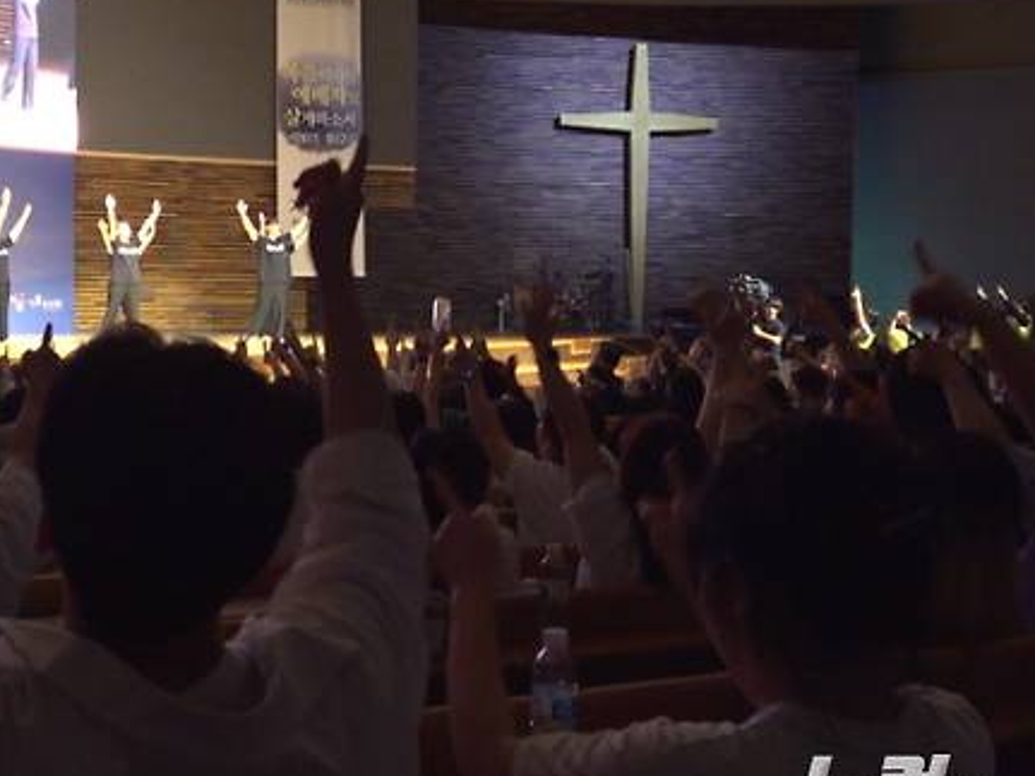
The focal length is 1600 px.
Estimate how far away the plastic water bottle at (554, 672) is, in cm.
251.8
